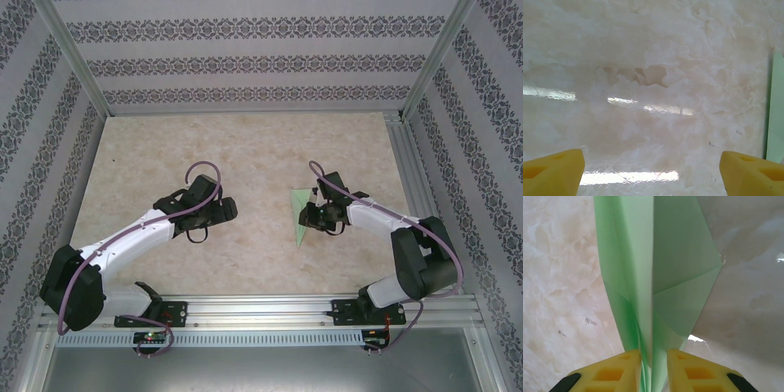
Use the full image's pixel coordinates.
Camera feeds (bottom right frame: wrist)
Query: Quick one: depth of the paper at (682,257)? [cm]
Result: Looks like 9.5 centimetres.
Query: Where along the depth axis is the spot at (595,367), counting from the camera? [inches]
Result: Looks like 2.7 inches.
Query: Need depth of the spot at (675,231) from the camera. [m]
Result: Around 0.093 metres.
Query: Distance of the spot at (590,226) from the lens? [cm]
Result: Maybe 12.1 centimetres.
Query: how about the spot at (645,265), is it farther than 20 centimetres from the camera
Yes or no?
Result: No.
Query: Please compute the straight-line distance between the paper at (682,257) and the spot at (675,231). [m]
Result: I'd say 0.015 metres.
